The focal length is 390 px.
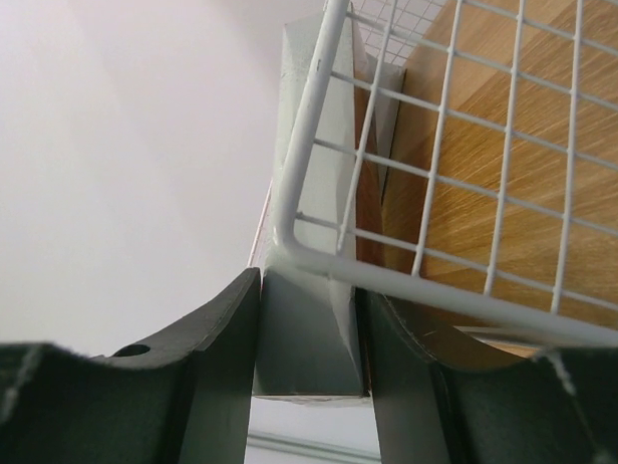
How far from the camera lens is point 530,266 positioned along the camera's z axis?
0.328 feet

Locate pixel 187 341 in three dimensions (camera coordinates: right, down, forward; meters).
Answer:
(-0.026, 0.023, 0.082)

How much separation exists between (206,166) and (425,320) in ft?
1.51

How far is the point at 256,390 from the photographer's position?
0.12 m

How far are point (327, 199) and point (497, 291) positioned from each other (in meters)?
0.06

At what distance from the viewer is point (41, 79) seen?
18.16 inches

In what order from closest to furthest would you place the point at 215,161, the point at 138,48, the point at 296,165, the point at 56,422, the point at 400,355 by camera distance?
1. the point at 56,422
2. the point at 296,165
3. the point at 400,355
4. the point at 138,48
5. the point at 215,161

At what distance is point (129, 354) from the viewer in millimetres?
74

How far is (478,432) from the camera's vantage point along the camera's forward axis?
0.05 meters

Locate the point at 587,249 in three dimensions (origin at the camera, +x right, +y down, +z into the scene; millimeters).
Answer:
(60, 4, 83)

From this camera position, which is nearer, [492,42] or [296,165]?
[296,165]

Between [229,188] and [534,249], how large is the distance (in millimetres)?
464

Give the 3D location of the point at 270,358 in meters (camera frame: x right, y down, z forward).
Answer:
(-0.012, 0.040, 0.124)

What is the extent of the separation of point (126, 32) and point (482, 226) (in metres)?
0.45

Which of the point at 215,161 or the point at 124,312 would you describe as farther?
the point at 124,312

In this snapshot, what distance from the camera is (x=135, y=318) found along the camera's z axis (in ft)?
2.32

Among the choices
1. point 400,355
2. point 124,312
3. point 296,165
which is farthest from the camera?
point 124,312

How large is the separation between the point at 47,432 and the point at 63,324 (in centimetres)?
83.5

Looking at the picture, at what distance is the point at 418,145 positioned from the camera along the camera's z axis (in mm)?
210

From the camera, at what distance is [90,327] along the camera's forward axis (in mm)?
733

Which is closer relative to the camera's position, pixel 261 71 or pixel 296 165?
pixel 296 165

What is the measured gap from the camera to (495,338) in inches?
4.19

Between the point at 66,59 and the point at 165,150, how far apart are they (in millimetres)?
141
